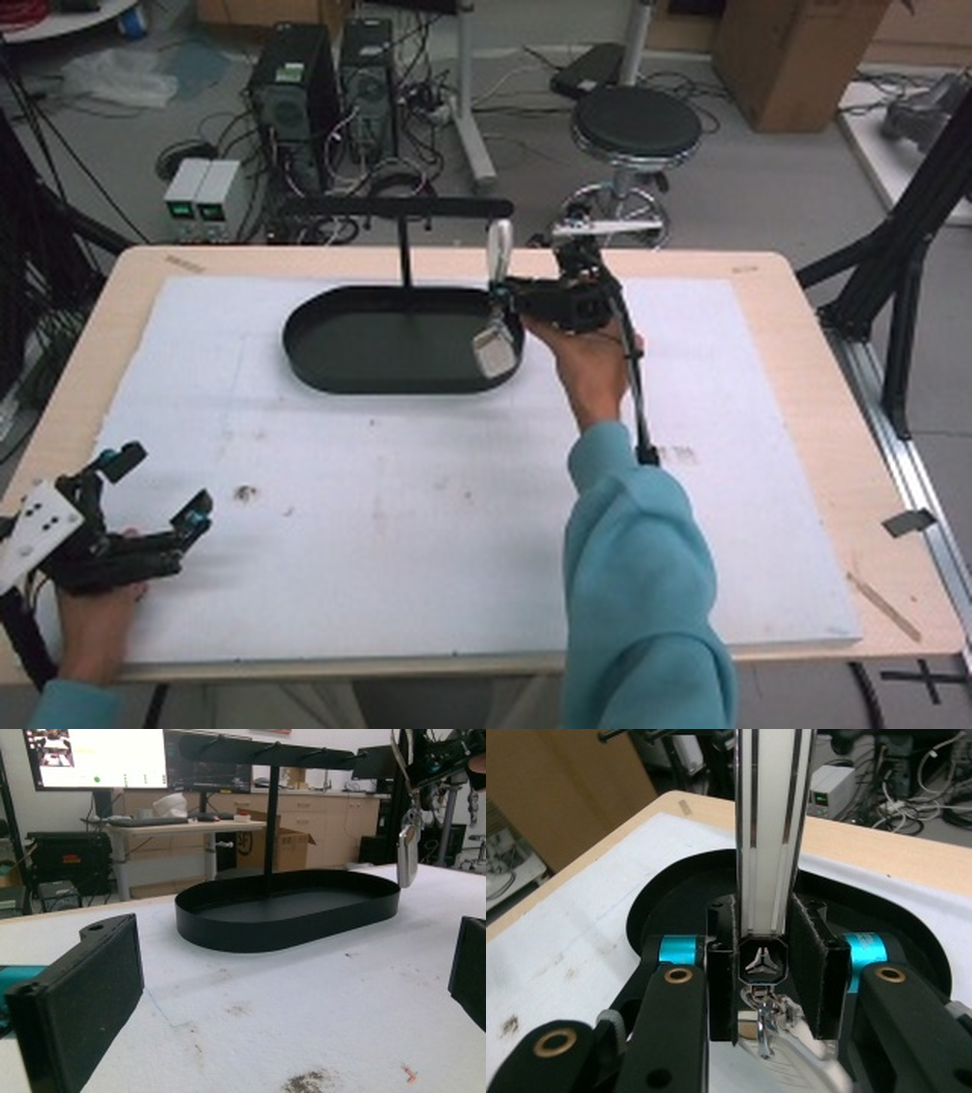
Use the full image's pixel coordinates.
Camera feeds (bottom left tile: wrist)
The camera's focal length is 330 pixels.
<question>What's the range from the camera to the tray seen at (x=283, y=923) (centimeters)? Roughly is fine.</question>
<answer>Estimated at 31 cm.</answer>
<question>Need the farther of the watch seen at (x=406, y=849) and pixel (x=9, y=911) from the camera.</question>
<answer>I think pixel (x=9, y=911).</answer>
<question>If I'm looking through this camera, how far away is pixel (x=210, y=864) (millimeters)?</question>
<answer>About 2097 mm from the camera.</answer>
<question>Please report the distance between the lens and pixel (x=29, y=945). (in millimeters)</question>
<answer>331 mm, roughly.</answer>
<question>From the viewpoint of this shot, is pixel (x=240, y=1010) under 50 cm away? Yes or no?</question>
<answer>yes</answer>
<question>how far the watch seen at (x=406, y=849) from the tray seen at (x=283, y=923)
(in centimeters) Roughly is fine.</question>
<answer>20 cm</answer>
